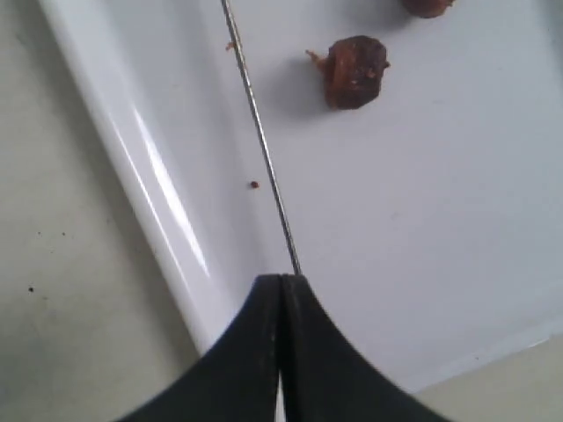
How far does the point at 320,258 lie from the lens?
17.7 centimetres

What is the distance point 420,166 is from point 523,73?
54mm

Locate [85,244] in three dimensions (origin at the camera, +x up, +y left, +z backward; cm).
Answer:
(-2.1, 7.6, -17.2)

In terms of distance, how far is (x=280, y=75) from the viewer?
0.554 ft

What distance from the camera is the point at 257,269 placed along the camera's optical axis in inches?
6.87

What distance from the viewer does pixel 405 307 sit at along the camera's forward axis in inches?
7.12

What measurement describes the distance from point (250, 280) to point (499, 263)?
0.10 metres

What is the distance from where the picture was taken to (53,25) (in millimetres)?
163

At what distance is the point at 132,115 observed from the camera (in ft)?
0.54

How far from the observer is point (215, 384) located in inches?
2.64

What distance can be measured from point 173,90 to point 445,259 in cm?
12.9

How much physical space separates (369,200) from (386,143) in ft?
0.08

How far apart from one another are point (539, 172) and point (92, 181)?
0.18 m

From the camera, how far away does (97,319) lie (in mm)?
175

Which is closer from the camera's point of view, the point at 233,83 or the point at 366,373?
the point at 366,373

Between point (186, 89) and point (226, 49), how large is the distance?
0.070 ft

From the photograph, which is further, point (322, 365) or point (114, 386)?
point (114, 386)

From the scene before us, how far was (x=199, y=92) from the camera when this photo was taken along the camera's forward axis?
0.17 m

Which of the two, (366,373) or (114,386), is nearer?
(366,373)

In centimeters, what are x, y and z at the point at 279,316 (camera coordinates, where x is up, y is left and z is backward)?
(-2.7, 0.0, -9.4)

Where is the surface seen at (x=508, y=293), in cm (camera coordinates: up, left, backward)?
(-4.3, -9.5, -18.3)
